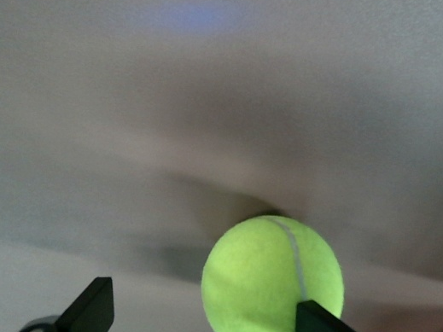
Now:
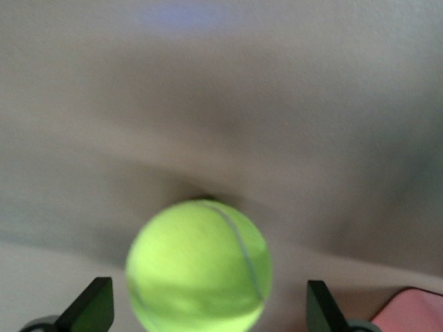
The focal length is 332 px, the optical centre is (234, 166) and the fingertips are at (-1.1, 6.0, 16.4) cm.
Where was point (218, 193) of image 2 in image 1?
[291, 209]
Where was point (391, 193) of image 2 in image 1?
out of view
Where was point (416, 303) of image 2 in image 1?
out of view
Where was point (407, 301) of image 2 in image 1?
out of view
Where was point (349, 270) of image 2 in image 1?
[419, 288]
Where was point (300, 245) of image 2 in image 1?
[372, 261]
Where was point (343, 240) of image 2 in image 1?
[414, 258]
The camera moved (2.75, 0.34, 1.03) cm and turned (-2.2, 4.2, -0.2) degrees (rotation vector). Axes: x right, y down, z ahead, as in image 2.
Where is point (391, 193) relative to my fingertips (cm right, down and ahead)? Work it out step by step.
Same point in image 1: out of view, so can't triangulate
Depth by eye ≈ 17.3 cm
Right of the camera = (x − centre x) × depth / focal length = (391 − 234) × 17.3 / 332 = 8.2 cm
Down from the camera = (y − centre y) × depth / focal length = (193 − 166) × 17.3 / 332 = 1.4 cm
From the fingertips = (right, down, depth) − fingertips = (8.2, 1.4, 17.3) − (-1.1, 6.0, 16.4) = (9.3, -4.6, 0.9) cm
Would closing now pinch that exact spot? no
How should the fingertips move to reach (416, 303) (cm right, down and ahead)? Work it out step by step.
Same point in image 1: out of view, so can't triangulate
Depth by eye ≈ 21.1 cm
Right of the camera ≈ 11.8 cm
Down from the camera ≈ 8.9 cm
From the fingertips = (right, down, depth) − fingertips = (11.8, 8.9, 21.1) − (-1.1, 6.0, 16.4) = (12.9, 2.9, 4.7) cm
Would closing now pinch that exact spot? no
